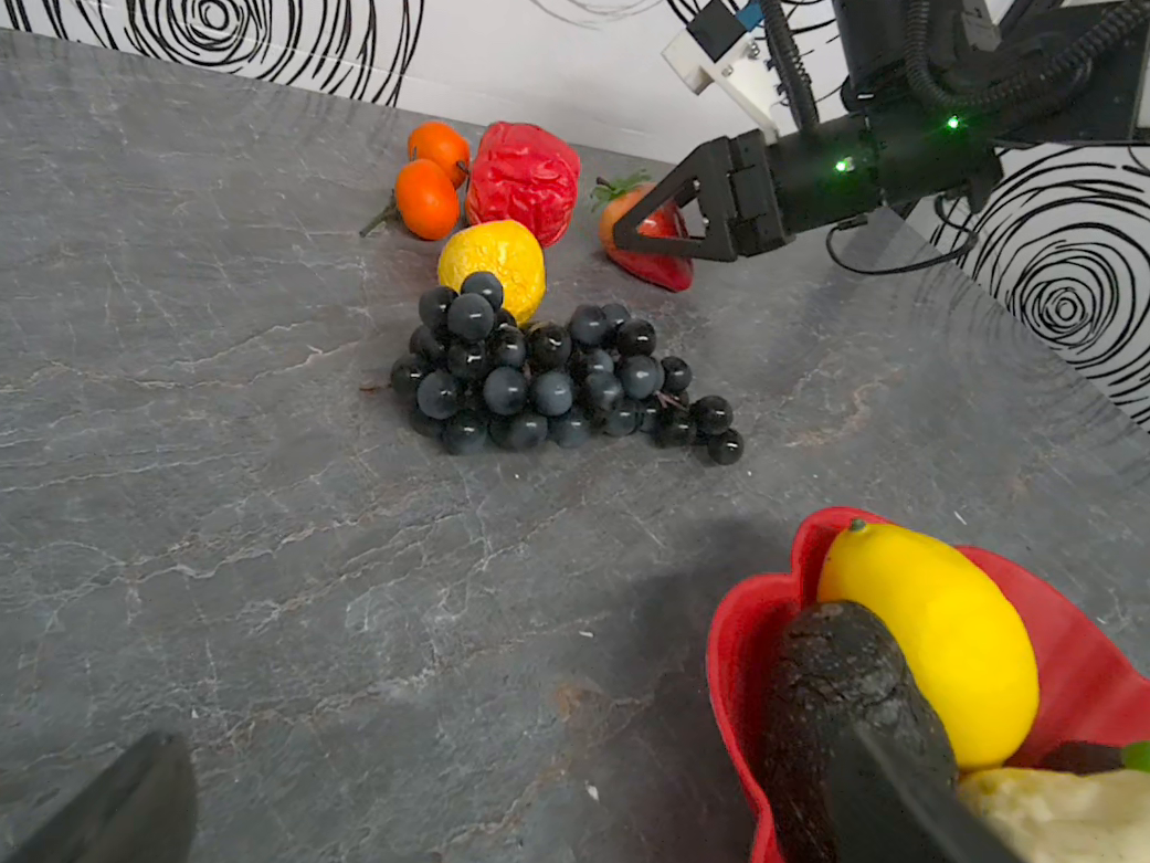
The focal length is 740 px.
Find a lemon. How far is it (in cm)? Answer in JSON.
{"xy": [924, 589], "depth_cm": 25.5}
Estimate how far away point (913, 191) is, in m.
0.415
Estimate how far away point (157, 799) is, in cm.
8.5
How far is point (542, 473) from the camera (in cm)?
33.6
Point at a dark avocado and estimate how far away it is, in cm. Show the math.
Location: (843, 681)
Opposite edges: (760, 781), (920, 691)
Size in pixels = √((920 - 760)² + (781 - 691)²) = 184 px
True size ≈ 5.5 cm
Distance = focal length × true size / size in pixels = 740 × 5.5 / 184 = 22.1 cm
